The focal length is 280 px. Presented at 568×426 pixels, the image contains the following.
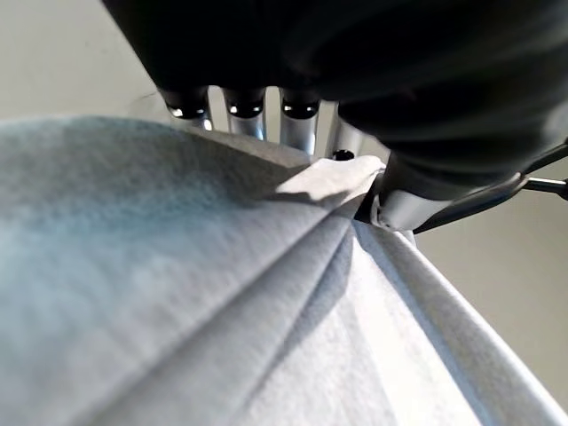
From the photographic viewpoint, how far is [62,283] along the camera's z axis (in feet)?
0.239

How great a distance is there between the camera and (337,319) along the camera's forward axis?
0.088 m

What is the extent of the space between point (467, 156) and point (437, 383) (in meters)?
0.071

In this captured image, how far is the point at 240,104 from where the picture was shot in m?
0.117

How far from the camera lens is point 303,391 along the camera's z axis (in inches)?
3.23

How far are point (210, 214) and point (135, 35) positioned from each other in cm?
5.4

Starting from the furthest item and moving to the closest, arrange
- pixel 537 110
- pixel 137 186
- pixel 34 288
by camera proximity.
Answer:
pixel 137 186
pixel 34 288
pixel 537 110

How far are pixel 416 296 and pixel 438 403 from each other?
0.033 m

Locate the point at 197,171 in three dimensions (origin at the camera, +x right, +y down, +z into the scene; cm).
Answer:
(-3.4, -2.1, 10.4)

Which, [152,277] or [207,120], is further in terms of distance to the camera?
[207,120]

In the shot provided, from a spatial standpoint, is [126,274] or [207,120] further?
[207,120]

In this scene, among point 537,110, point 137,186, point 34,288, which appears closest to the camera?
point 537,110

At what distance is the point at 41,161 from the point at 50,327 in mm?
46

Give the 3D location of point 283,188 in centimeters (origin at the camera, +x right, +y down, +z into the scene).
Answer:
(-0.3, -1.6, 11.0)

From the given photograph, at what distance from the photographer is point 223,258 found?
8.6 centimetres

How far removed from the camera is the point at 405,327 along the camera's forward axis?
0.311 feet

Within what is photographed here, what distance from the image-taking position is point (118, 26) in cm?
6.3

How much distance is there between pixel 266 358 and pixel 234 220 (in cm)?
4.8

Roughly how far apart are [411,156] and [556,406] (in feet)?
0.313

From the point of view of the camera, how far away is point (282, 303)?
84mm

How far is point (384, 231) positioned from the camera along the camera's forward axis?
0.351ft

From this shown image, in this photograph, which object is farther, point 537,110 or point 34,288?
point 34,288

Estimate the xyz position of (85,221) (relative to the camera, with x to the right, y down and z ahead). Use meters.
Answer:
(-0.063, -0.002, 0.085)
